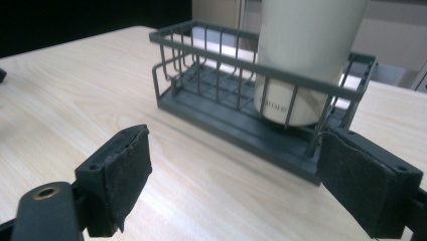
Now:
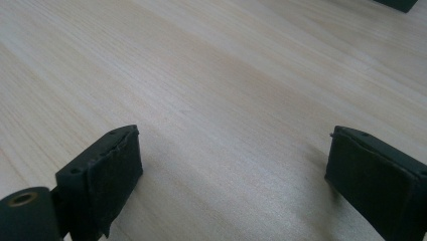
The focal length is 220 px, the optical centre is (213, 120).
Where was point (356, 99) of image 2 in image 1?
out of view
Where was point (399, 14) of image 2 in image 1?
[313, 188]
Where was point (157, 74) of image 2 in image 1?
out of view
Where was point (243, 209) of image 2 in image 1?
out of view
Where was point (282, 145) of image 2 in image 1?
out of view
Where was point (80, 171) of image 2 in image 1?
on the gripper
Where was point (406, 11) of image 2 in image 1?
[318, 184]
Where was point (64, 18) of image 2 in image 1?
hidden
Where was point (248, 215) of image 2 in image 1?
out of view
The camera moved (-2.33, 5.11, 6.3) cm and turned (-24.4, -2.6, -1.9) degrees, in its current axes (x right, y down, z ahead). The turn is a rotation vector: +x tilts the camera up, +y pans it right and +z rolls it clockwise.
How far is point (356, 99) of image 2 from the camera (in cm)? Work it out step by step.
Match in image 1: out of view, so can't triangulate
Depth by eye: about 12.2 cm
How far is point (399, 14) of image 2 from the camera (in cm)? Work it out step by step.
Match in image 1: (313, 188)
Lens distortion: small
Corrected for the turn = (313, 188) rotated by (24.4, 2.6, 1.9) degrees = (320, 96)
Parallax in y = 96 - 14 = 82 px
Pixels from centre = 96 - 120 = -24 px
Depth = (focal length * move down - pixels from centre * move ahead) / parallax = (220 * 5.11 - (-24) * 6.3) / 82 = (1124.2 - (-151.2)) / 82 = 1275.4 / 82 = 15.6 cm
